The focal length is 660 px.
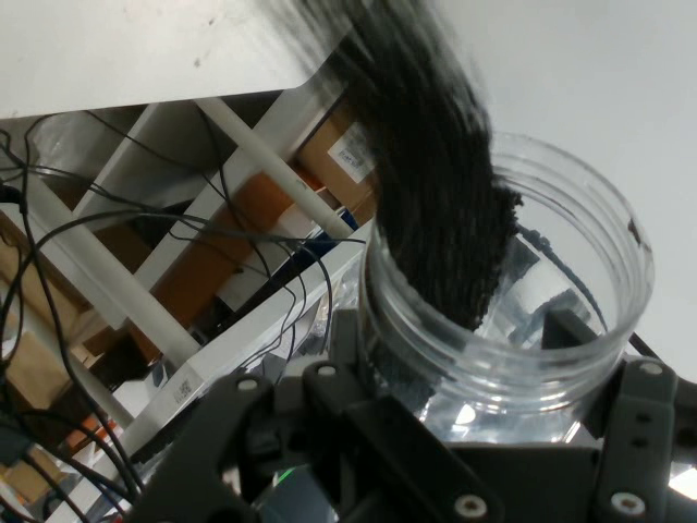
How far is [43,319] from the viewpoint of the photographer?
1.73 meters

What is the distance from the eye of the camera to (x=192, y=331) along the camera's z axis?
4.897 ft

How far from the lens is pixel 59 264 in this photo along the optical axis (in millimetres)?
1524

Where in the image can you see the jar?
(511, 328)

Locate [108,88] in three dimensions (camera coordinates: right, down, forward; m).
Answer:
(-0.179, -0.128, 0.493)

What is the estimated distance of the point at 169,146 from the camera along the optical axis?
4.915ft

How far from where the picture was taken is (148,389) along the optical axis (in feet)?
5.87

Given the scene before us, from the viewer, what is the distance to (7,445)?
0.50 meters

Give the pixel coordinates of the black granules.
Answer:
(436, 165)

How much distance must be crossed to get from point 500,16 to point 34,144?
3.420 ft

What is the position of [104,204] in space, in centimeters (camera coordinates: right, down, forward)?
(-55.3, -12.7, 149.6)

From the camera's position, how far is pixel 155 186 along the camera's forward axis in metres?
1.62

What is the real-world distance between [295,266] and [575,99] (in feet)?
2.06

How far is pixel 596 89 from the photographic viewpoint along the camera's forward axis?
1016 millimetres

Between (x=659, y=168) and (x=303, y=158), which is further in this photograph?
(x=303, y=158)

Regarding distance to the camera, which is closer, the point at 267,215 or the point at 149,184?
the point at 267,215

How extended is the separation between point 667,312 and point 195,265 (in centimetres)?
92.3

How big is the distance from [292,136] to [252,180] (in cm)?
11.9

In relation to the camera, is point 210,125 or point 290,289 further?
point 210,125
